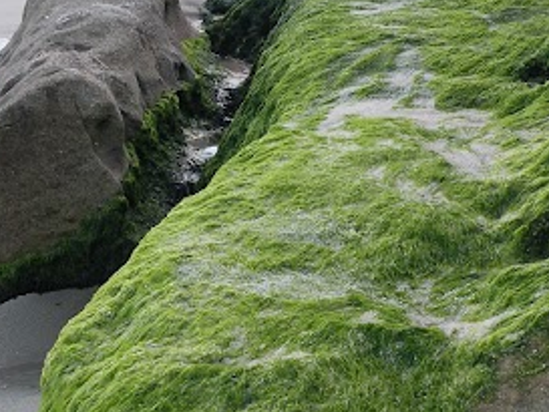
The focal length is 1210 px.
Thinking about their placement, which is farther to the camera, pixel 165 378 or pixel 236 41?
pixel 236 41

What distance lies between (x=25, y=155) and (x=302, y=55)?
1.35 metres

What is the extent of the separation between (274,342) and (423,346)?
319 mm

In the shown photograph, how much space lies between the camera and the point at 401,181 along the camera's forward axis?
340 cm

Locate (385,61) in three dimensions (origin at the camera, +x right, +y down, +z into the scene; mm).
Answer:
(435, -569, 4708)

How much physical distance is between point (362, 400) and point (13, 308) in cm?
228

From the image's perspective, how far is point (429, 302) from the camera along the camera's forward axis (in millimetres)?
2821

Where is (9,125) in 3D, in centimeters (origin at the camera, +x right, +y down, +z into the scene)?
(-93, -28, 426)

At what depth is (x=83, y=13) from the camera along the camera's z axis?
5.39 metres

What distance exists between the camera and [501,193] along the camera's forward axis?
127 inches

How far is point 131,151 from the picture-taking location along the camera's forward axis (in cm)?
470

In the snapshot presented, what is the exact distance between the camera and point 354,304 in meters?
2.74

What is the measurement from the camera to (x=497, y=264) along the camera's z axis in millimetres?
2932

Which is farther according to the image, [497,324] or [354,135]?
[354,135]

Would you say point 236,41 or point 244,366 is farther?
point 236,41

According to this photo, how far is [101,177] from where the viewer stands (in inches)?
174

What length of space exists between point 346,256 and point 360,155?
2.15 feet

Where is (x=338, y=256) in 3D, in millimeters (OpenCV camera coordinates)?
(161, 124, 3025)

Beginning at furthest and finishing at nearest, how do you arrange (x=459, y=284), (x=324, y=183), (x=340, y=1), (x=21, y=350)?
(x=340, y=1) > (x=21, y=350) > (x=324, y=183) > (x=459, y=284)

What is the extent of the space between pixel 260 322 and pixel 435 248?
555 millimetres

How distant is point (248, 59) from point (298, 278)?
4751 mm

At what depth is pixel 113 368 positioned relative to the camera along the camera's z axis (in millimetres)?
2759

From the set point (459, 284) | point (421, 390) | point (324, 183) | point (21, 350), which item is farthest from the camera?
point (21, 350)
